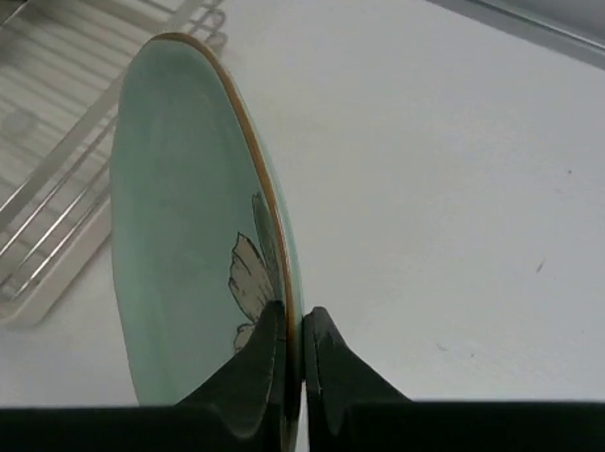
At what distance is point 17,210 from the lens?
0.313m

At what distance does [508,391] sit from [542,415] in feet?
1.237

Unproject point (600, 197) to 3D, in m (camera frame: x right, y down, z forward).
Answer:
(0.251, -0.024, 0.430)

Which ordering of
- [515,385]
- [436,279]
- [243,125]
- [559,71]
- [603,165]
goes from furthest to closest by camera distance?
1. [559,71]
2. [603,165]
3. [436,279]
4. [515,385]
5. [243,125]

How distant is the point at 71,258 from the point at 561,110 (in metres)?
0.439

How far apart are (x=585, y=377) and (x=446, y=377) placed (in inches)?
4.00

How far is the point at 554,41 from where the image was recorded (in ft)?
1.680

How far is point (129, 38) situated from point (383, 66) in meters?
0.246

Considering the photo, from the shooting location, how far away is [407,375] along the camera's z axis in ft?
1.235

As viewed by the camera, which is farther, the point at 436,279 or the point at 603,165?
the point at 603,165

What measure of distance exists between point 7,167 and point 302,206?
0.851 ft

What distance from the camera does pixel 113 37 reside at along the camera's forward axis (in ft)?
1.646

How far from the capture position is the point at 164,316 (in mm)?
220

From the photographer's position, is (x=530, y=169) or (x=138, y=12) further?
(x=138, y=12)

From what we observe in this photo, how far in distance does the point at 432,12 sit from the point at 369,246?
267 mm

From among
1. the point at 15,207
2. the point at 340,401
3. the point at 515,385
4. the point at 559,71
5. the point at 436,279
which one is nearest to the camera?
the point at 340,401

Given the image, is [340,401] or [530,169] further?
[530,169]

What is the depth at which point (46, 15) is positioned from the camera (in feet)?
1.686

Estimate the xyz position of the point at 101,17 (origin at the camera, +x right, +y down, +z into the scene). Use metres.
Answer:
(-0.198, -0.205, 0.512)

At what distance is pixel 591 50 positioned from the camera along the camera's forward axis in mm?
508

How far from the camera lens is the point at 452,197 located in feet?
1.429

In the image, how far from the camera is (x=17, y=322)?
391 millimetres

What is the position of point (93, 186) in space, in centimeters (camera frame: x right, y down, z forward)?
(-17.2, -3.2, 42.6)
